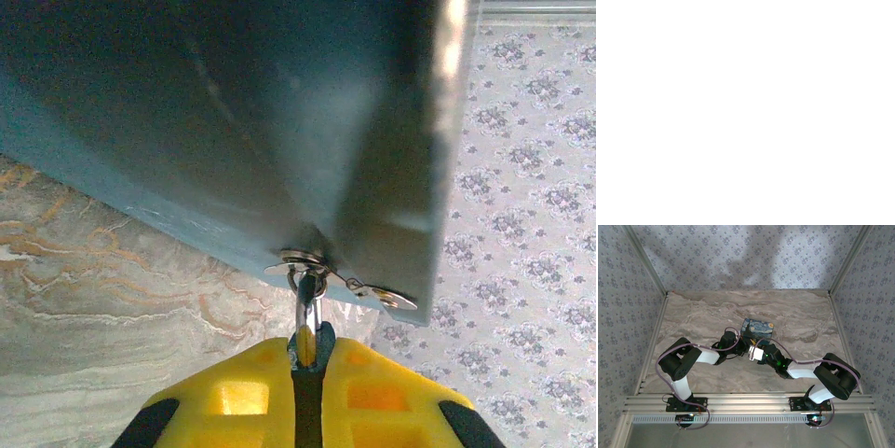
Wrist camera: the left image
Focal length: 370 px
* **the padlock located at <309, 317> vertical misalignment, end effector frame:** 0.6 in up.
* **depth at the padlock located at <309, 317>:** 3.3 in.
